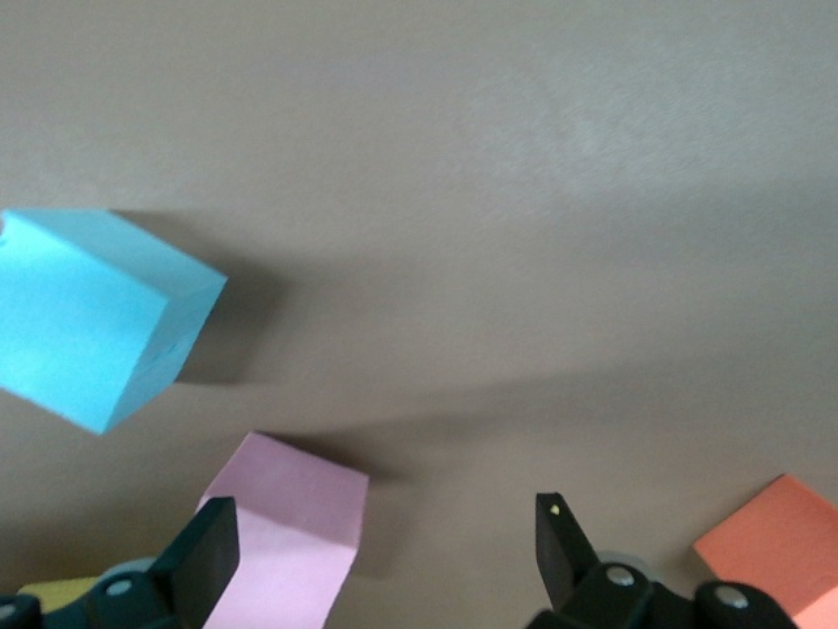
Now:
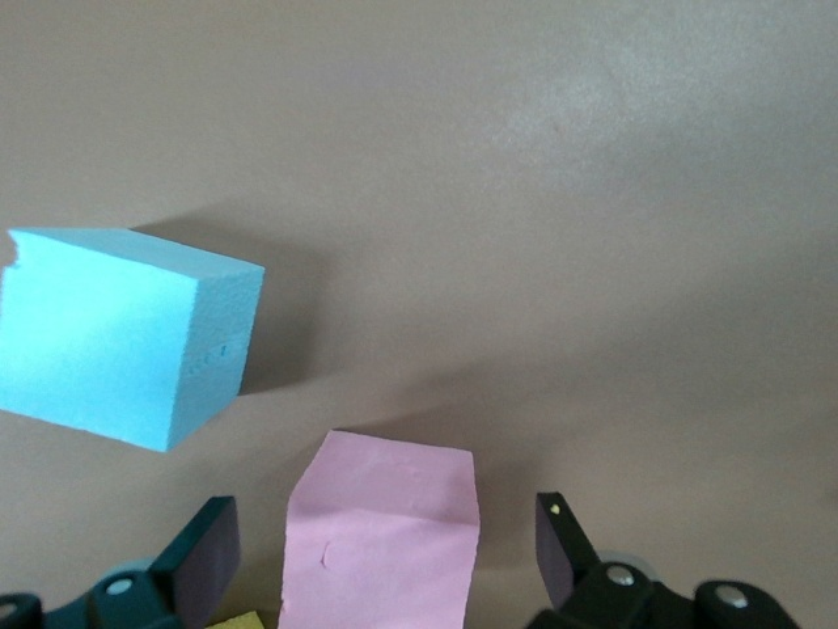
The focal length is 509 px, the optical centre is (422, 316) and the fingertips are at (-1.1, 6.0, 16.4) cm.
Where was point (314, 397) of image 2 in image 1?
[243, 399]
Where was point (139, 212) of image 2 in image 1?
[119, 197]
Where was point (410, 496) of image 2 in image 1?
[306, 510]
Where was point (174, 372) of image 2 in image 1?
[128, 369]
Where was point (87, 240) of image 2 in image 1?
[71, 229]
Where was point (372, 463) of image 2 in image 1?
[280, 472]
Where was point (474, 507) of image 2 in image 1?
[356, 530]
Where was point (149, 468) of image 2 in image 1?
[81, 442]
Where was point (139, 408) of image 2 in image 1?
[87, 391]
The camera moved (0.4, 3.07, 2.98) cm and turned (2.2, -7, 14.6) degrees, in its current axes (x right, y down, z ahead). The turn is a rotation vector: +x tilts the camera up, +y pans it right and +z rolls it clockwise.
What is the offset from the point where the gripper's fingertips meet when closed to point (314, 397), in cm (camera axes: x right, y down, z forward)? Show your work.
Match in image 1: (243, 399)
Lens distortion: small
Corrected for the turn = (243, 399) rotated by (-2.2, 7, -14.6) degrees = (337, 450)
Parallax in y = 450 - 397 = 53 px
Pixels from centre = 450 - 316 = 134 px
Depth = (focal length × move down - pixels from centre × move ahead) / parallax = (509 × 3.07 - 134 × 2.98) / 53 = (1562.63 - 399.32) / 53 = 1163.31 / 53 = 21.9 cm
Right of the camera = (x - centre x) × depth / focal length = (314 - 422) × 21.9 / 509 = -4.6 cm
Down from the camera = (y - centre y) × depth / focal length = (397 - 316) × 21.9 / 509 = 3.5 cm
Offset = (right, down, depth) - fingertips = (-4.6, 3.5, 21.9) - (-1.1, 6.0, 16.4) = (-3.5, -2.5, 5.5) cm
If I closed now, would that point be between the fingertips? no
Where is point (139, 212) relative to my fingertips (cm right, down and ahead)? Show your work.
Match in image 1: (119, 197)
Lens distortion: small
Corrected for the turn = (119, 197) rotated by (-2.2, 7, -14.6) degrees = (183, 291)
Parallax in y = 291 - 212 = 79 px
Pixels from centre = 291 - 316 = -25 px
Depth = (focal length × move down - pixels from centre × move ahead) / parallax = (509 × 3.07 - (-25) × 2.98) / 79 = (1562.63 - (-74.5)) / 79 = 1637.13 / 79 = 20.7 cm
Right of the camera ≈ -11.7 cm
Down from the camera ≈ -4.3 cm
Offset = (right, down, depth) - fingertips = (-11.7, -4.3, 20.7) - (-1.1, 6.0, 16.4) = (-10.6, -10.3, 4.3) cm
If I closed now, would that point be between the fingertips? no
